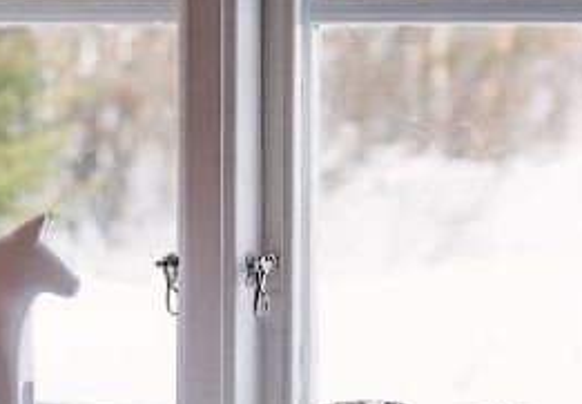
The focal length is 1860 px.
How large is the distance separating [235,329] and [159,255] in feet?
0.48

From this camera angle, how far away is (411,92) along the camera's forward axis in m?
1.74

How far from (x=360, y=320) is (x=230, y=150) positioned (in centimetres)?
21

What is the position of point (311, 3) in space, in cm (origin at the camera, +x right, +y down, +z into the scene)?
(2, -19, 177)

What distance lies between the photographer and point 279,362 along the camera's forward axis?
180 centimetres

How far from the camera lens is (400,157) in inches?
68.9

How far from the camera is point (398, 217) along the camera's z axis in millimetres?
1752

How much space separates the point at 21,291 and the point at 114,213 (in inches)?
7.1

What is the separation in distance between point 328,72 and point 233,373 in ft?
0.98

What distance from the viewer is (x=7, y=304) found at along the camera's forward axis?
5.62 ft

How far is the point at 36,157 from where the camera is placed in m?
1.89

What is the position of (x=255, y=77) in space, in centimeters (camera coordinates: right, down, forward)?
(-3, -12, 176)

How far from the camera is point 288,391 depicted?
5.91 ft

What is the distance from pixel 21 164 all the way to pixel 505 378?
0.54 m

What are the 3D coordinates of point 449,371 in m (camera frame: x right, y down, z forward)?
(0.15, 0.16, 1.75)

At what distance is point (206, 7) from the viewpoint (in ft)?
5.59

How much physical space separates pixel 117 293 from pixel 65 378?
112 millimetres

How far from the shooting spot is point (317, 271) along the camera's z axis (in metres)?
1.79
